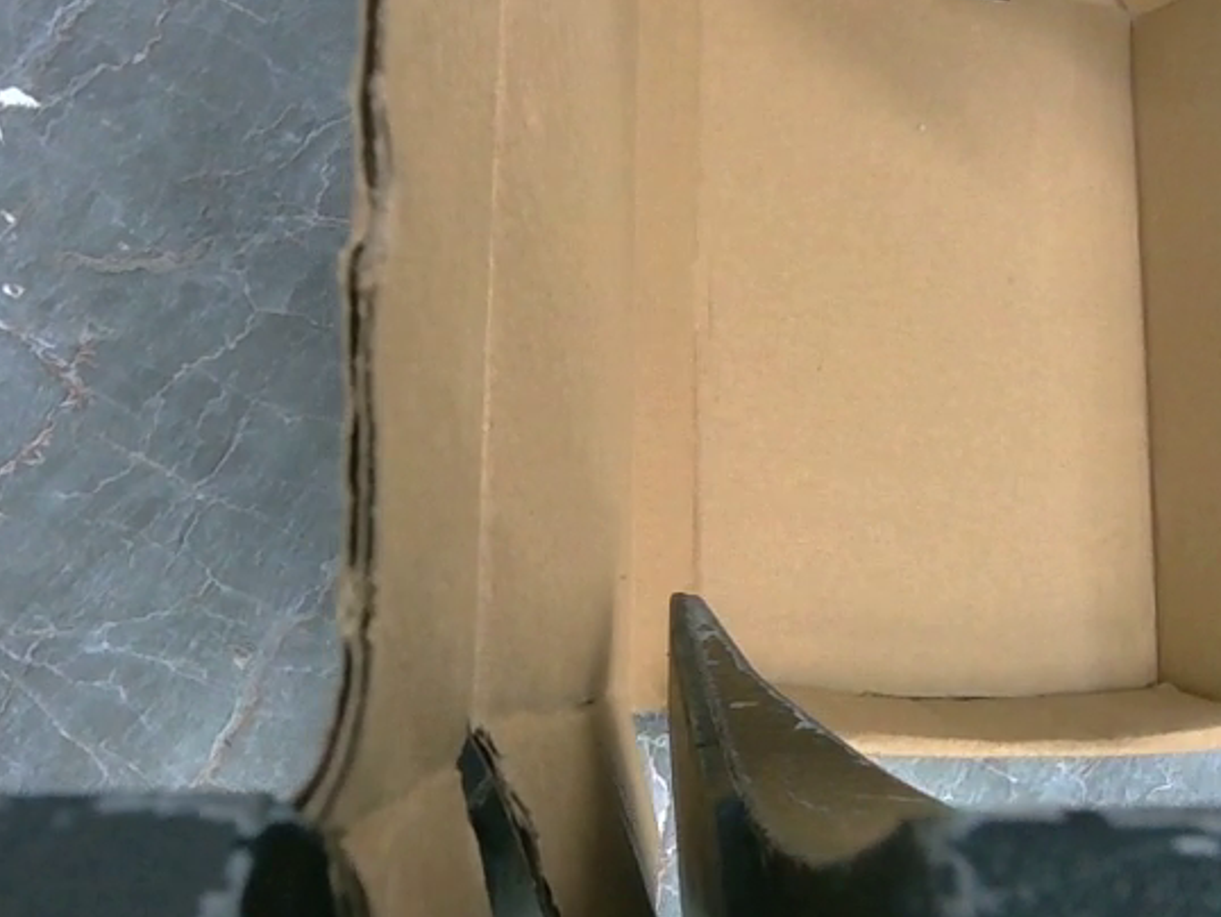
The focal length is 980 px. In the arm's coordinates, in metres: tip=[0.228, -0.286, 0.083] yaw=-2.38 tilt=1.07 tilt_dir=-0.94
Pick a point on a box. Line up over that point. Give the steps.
Box: pixel (800, 273)
Going straight down, the gripper lands at: (550, 637)
Offset right in the picture ≈ 0.061 m
Offset up in the picture ≈ 0.088 m
Picture right, in the arm's axes = (cos(yaw), sin(yaw)) = (cos(-2.38), sin(-2.38)) = (-0.724, -0.690)
Picture up, in the arm's axes = (-sin(yaw), cos(yaw)) = (0.690, -0.724)
Move = offset right · picture right + offset up · picture up = 0.061 · (-0.724, -0.690) + 0.088 · (0.690, -0.724) = (0.017, -0.106) m
New position = tip + move = (0.228, -0.286) + (0.017, -0.106) = (0.245, -0.392) m
Length of the move = √(0.017² + (-0.106)²) = 0.107 m
Lined up already (within 0.02 m)? 0.107 ≥ 0.02, so no
